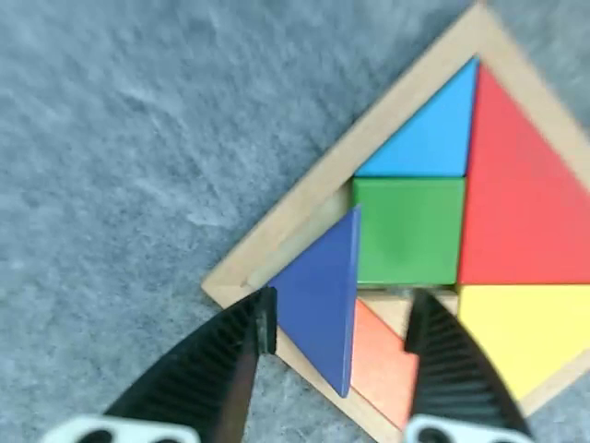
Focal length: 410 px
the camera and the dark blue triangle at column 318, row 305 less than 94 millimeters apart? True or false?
false
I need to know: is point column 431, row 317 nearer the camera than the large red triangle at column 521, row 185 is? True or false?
true
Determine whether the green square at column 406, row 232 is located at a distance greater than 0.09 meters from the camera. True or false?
true
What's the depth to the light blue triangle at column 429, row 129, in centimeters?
Its depth is about 12.5 centimeters.
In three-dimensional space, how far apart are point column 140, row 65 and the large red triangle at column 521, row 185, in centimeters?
12.3 centimeters or so.
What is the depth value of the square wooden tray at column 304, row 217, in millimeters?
133 millimeters.
